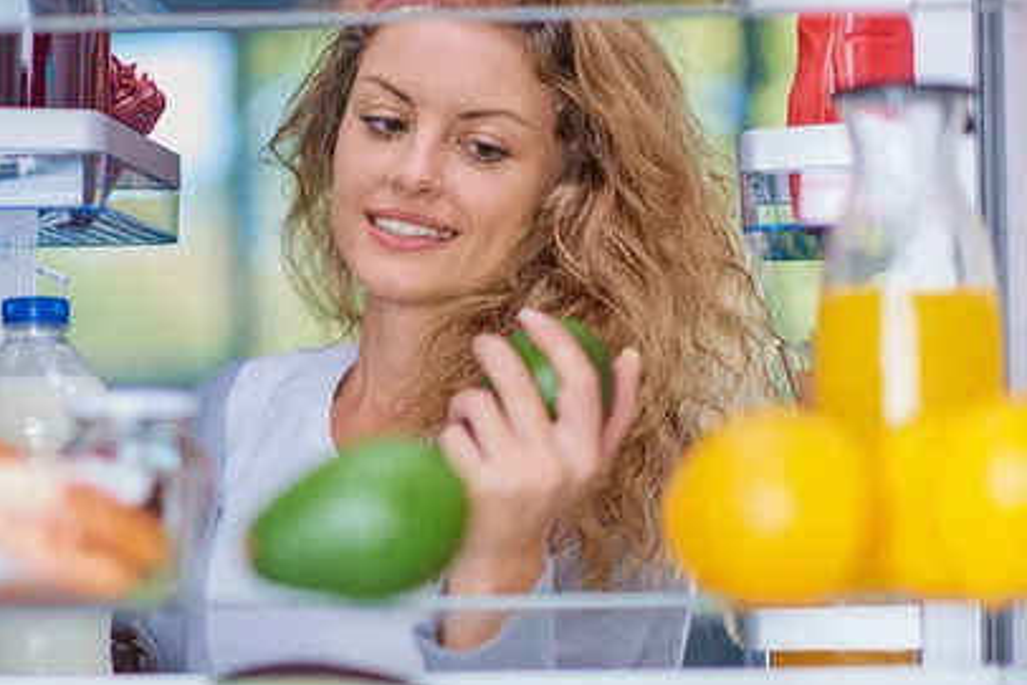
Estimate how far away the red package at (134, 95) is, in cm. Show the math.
Edge pixels: (111, 54), (147, 135)
Real size: about 9.6 cm
Size in the image = sqrt((147 - 111)^2 + (135 - 54)^2) = 89 px
Focal length: about 2010 px
Distance from the camera = focal length * real size / size in the image = 2010 * 9.6 / 89 = 216.8 cm
